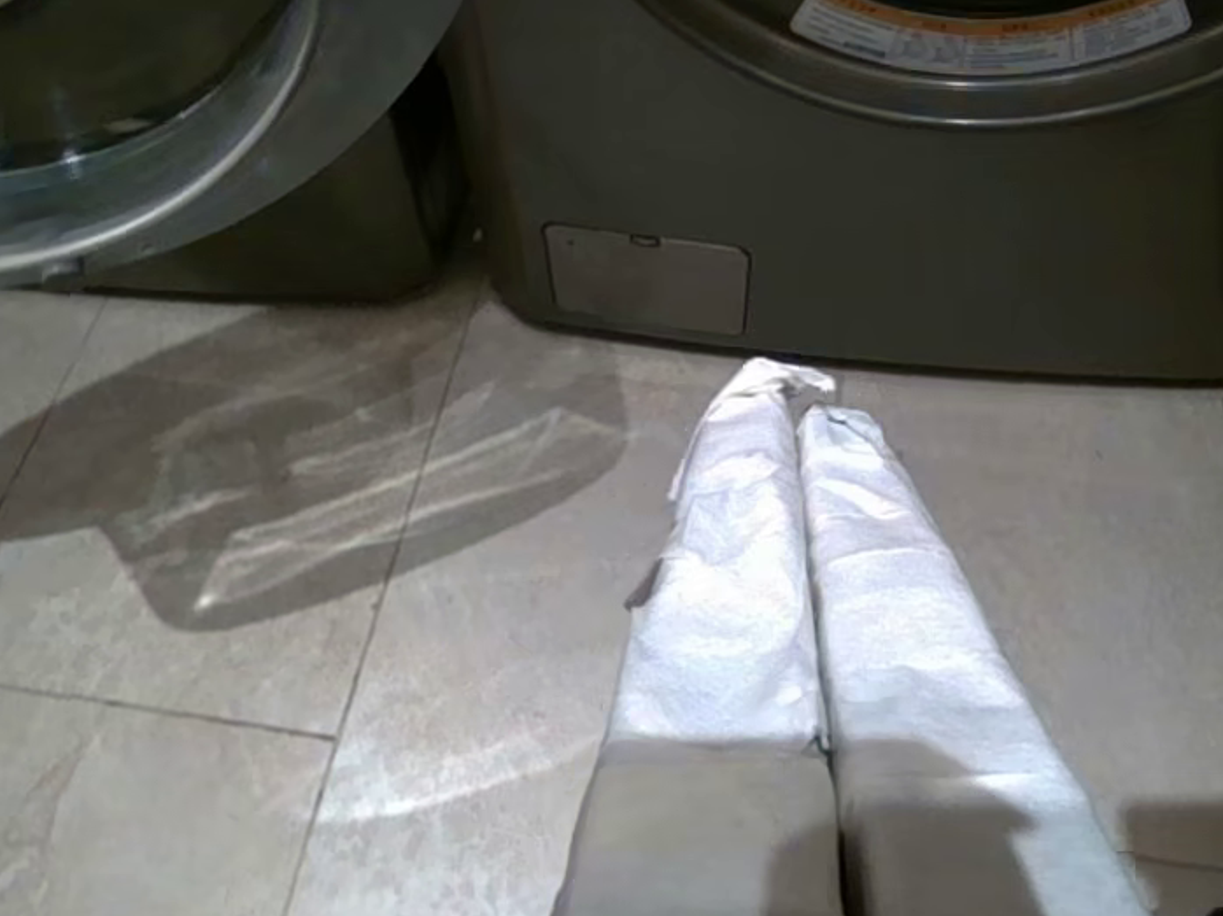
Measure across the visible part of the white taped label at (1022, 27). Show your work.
Actual span ≈ 23.8 cm
Edge pixels: (792, 29), (1188, 27)
Apparent span = sqrt((1188 - 792)^2 + (29 - 27)^2) = 396 px
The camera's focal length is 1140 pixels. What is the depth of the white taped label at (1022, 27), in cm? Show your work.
Distance = focal length * actual span / apparent span = 1140 * 23.8 / 396 = 68.5 cm
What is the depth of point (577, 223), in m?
0.852
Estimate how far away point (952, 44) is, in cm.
70.7
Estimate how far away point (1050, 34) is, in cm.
69.6
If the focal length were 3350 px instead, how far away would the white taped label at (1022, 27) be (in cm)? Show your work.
Distance = focal length * actual span / apparent span = 3350 * 23.8 / 396 = 201.3 cm
